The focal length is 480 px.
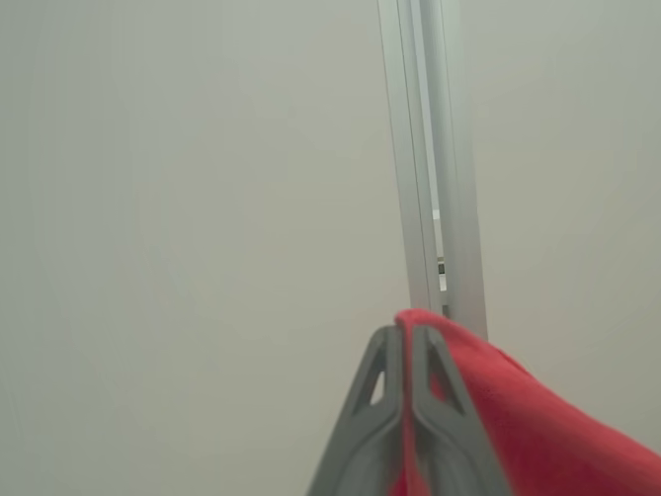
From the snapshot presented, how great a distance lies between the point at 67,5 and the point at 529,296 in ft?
1.587

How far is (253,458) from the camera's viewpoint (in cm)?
44.5

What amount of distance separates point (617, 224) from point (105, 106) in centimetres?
49.6

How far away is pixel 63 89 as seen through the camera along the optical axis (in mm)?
452

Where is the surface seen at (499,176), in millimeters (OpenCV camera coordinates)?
(168, -72, 475)

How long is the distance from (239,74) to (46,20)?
0.514 ft

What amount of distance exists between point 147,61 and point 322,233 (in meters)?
0.204

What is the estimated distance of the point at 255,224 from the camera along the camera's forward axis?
45.5 centimetres

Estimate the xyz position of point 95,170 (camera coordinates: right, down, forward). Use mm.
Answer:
(-193, -63, 449)

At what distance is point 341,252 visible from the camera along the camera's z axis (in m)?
0.459

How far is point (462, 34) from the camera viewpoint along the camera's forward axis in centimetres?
48.2

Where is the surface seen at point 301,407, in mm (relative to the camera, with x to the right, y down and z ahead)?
(-27, 149, 450)

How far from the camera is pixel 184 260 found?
0.449m

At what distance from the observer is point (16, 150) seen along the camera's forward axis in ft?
1.466

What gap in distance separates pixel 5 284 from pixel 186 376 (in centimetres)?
16.1

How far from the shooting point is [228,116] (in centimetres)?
45.8

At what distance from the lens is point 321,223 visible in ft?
1.506

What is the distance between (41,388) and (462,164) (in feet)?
1.391
